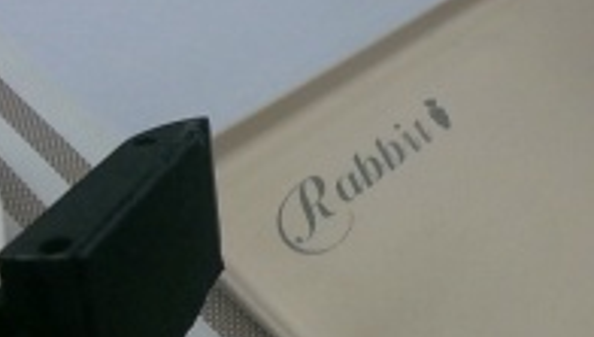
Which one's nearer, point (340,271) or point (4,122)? point (340,271)
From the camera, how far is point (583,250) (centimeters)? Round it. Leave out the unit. 24
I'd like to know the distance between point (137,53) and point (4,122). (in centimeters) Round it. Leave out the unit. 7
